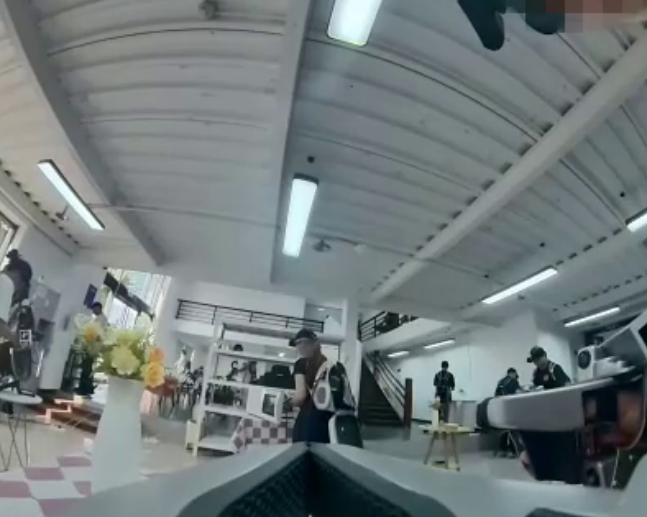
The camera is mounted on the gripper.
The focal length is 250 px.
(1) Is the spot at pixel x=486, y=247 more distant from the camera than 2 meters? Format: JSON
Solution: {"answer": true}
